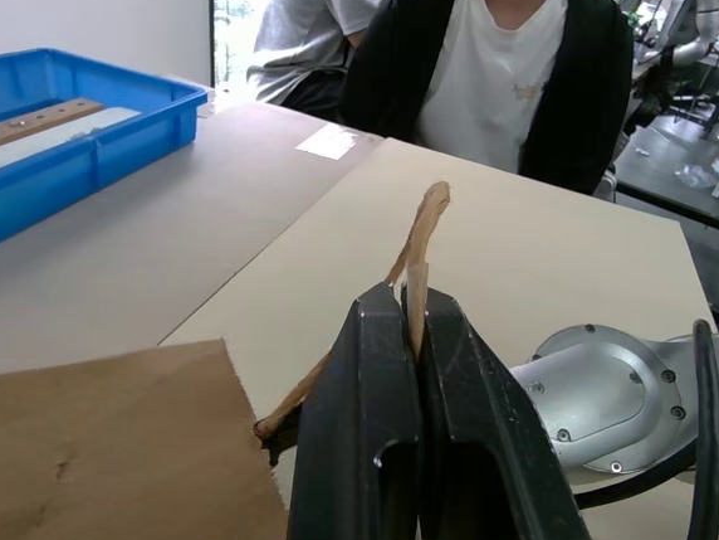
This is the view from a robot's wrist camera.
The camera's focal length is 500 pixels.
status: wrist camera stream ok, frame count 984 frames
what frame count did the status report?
984 frames
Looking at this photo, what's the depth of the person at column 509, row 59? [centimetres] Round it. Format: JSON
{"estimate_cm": 85}
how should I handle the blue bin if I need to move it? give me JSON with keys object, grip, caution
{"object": "blue bin", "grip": "hold it by the rim on opposite sides", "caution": "keep it level so the items inside don't slide"}
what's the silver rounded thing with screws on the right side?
It looks like part of a robot arm, with a metallic housing and a black cable beside it.
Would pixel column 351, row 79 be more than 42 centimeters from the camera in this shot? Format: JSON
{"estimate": true}
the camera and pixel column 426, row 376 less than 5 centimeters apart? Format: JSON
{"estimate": false}
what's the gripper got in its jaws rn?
a twisted strip of brown paper-like material
